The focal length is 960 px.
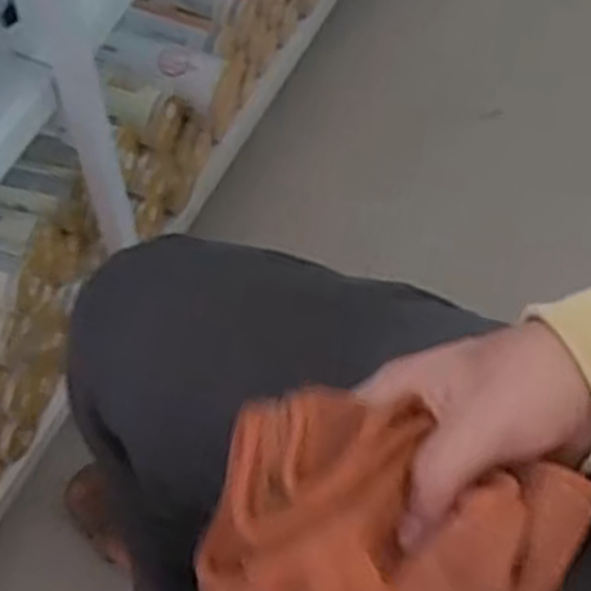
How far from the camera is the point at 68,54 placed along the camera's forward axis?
0.647m

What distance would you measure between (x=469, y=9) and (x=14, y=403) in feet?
3.813

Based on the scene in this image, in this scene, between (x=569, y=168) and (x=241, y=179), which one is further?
(x=569, y=168)

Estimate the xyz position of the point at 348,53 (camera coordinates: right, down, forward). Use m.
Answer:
(0.082, -0.376, 1.566)

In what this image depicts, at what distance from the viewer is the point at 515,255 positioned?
1.853 m

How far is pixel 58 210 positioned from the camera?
75.3 cm

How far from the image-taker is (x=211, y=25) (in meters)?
0.892

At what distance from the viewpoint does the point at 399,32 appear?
5.157 ft

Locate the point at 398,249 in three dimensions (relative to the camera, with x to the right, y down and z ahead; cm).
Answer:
(19.3, -8.4, 183.6)

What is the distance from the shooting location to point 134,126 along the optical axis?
2.645 ft

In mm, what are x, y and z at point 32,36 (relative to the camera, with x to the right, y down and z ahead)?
(-170, -165, 638)

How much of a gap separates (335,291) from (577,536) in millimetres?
196

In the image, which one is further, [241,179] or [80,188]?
[241,179]

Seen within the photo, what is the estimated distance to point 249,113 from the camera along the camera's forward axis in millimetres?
1044

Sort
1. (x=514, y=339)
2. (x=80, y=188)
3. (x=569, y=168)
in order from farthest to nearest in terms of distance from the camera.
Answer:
(x=569, y=168), (x=80, y=188), (x=514, y=339)

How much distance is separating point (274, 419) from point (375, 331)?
166mm

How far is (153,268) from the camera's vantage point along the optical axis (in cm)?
47.6

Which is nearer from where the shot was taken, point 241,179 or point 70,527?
point 70,527

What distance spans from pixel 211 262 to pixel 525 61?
4.328 ft

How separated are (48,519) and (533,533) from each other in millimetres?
626

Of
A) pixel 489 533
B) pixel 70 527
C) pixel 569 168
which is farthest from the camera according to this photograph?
pixel 569 168

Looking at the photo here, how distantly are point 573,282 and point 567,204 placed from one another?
0.567 feet

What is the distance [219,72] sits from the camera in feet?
2.750
